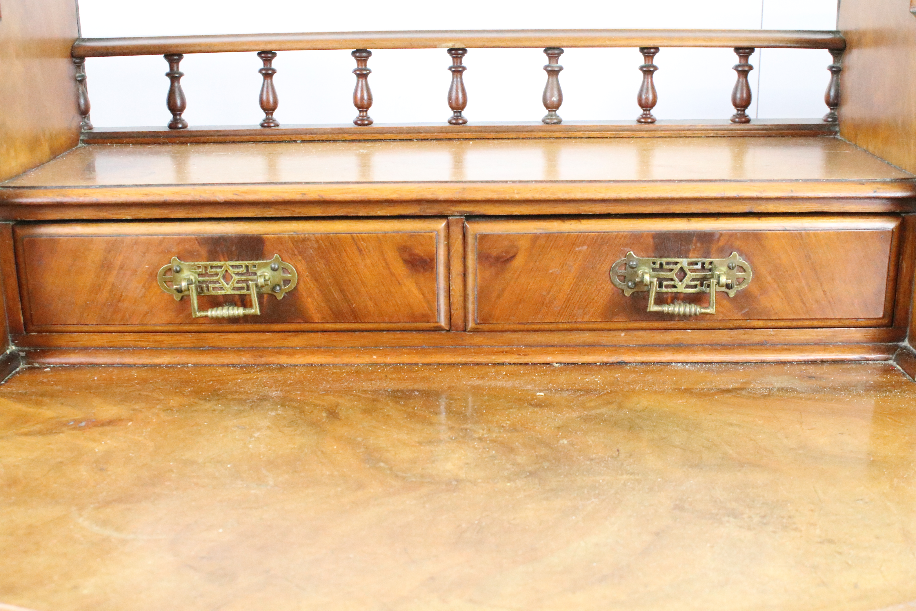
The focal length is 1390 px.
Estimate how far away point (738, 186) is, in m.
1.049
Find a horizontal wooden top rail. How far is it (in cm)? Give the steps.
Location: (468, 40)
Opposite edges: (72, 51), (842, 40)
Size in pixels = √((842 - 72)² + (51 - 40)²) = 770 px
Real size ≈ 72.9 cm
Distance from the camera = focal length × real size / size in pixels = 1390 × 72.9 / 770 = 131.6 cm
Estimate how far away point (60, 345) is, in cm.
109.1
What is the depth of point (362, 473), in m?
0.927
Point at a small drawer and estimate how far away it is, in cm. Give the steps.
Location: (602, 248)
Opposite edges: (466, 274), (895, 270)
Size in pixels = √((895 - 466)² + (274 - 270)²) = 429 px
Real size ≈ 32.8 cm
Distance from the camera = focal length × real size / size in pixels = 1390 × 32.8 / 429 = 106.3 cm
